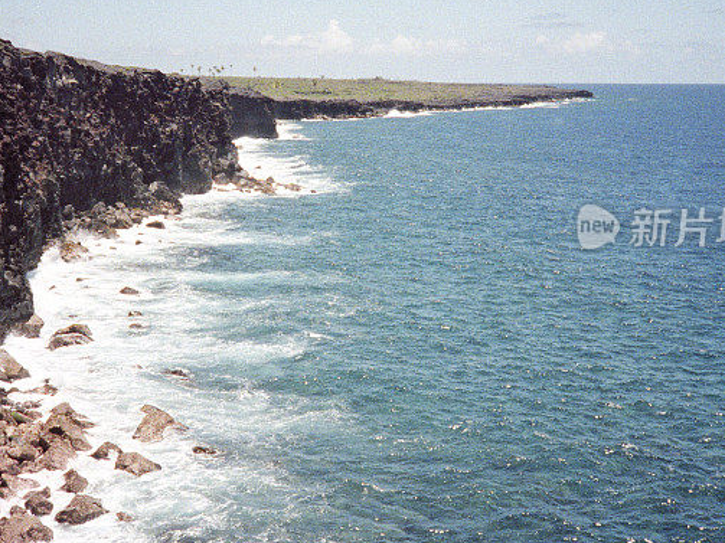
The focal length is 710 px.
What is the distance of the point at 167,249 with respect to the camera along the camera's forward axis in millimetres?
55901

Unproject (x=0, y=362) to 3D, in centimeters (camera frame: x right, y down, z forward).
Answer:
(-1655, 415, 3163)

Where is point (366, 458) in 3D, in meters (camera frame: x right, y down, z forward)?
(0.13, 7.18, 27.73)

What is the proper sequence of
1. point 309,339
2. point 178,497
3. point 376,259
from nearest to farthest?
point 178,497
point 309,339
point 376,259

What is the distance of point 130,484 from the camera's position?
2497cm

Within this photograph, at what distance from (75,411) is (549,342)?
24.8 m

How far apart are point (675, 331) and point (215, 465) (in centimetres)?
2847

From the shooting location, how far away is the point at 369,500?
25005 mm

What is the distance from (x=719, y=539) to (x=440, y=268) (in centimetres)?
3218

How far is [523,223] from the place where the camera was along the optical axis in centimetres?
7145

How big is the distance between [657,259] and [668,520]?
124 feet

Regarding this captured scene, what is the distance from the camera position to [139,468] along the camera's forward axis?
25592 mm

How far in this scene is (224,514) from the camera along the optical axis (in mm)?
23573

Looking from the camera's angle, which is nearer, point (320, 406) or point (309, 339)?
point (320, 406)

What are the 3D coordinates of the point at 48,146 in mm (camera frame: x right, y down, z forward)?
(-23621, -9408, 51222)

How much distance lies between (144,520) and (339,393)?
11800mm

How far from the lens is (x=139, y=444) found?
27614 millimetres

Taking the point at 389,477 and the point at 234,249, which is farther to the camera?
the point at 234,249

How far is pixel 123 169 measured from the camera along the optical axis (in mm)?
66893

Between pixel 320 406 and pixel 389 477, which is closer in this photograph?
pixel 389 477

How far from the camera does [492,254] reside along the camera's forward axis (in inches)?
2328

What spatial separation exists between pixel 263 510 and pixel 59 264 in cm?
3212

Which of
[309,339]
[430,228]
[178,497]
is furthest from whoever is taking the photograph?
[430,228]
